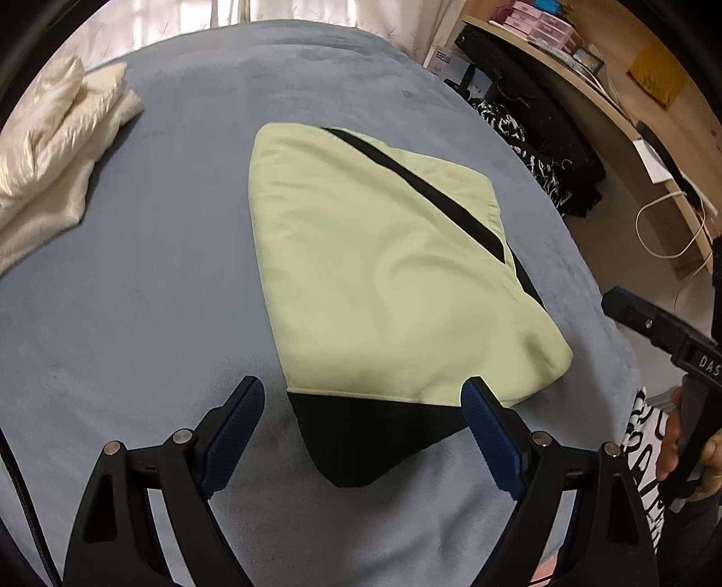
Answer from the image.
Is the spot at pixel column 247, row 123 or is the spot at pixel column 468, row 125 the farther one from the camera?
the spot at pixel column 468, row 125
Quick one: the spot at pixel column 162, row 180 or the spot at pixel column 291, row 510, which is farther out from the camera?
the spot at pixel column 162, row 180
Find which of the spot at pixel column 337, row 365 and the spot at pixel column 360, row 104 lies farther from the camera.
the spot at pixel column 360, row 104
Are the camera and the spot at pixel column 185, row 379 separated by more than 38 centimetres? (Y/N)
N
